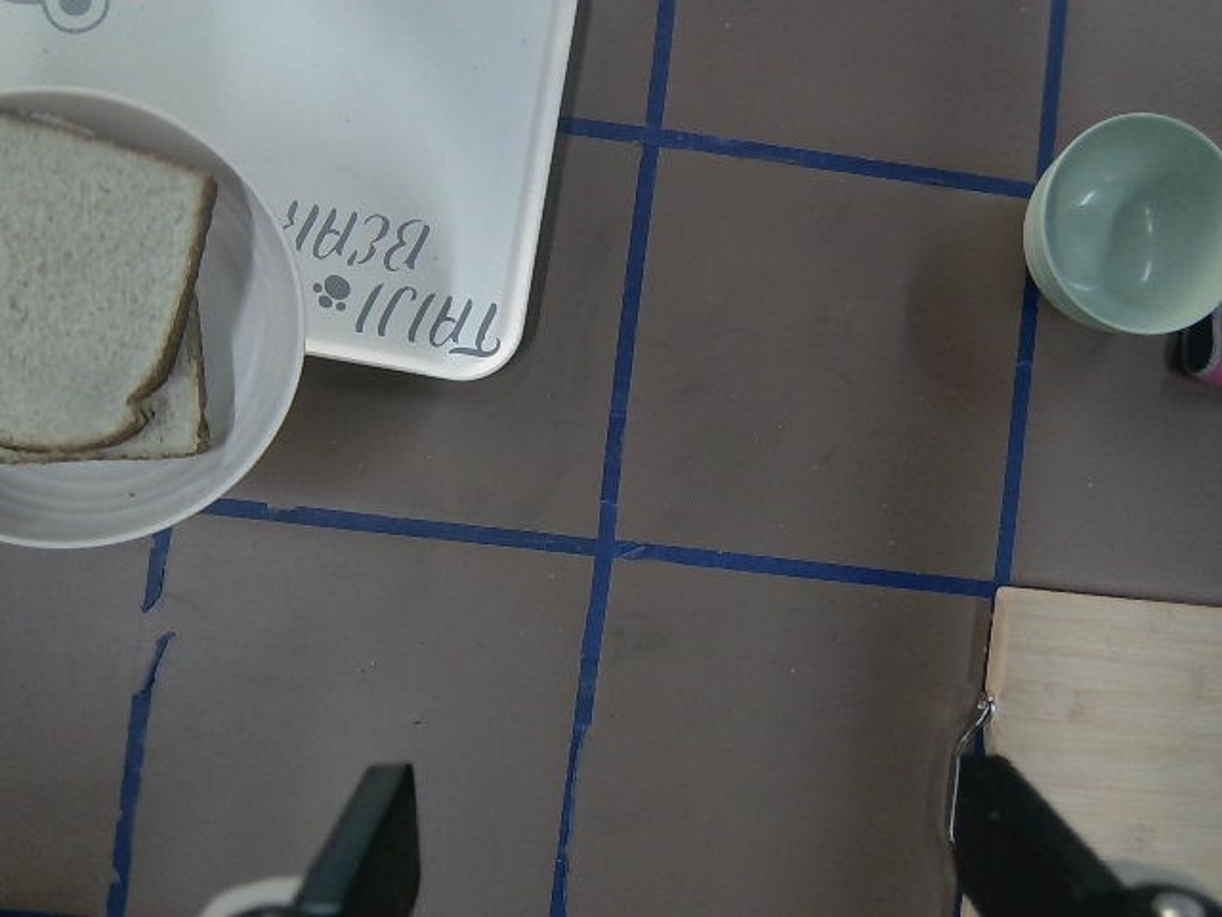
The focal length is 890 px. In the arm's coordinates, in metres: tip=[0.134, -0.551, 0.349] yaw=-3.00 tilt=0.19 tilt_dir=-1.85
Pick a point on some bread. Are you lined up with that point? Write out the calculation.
Bread: at (104, 220)
Where the gripper would land: (591, 601)
Offset right in the image ≈ -0.201 m
Offset up in the image ≈ 0.172 m
Image right, in the arm's axes = (cos(yaw), sin(yaw)) = (cos(-3.00), sin(-3.00)) = (-0.990, -0.141)
Image up, in the arm's axes = (-sin(yaw), cos(yaw)) = (0.141, -0.990)
Move = offset right × image right + offset up × image up = -0.201 × (-0.990, -0.141) + 0.172 × (0.141, -0.990) = (0.223, -0.142) m
New position = tip + move = (0.134, -0.551) + (0.223, -0.142) = (0.357, -0.693) m
Distance to move = √(0.223² + (-0.142)²) = 0.264 m
Lined up (within 0.02 m)? 0.264 ≥ 0.02, so no
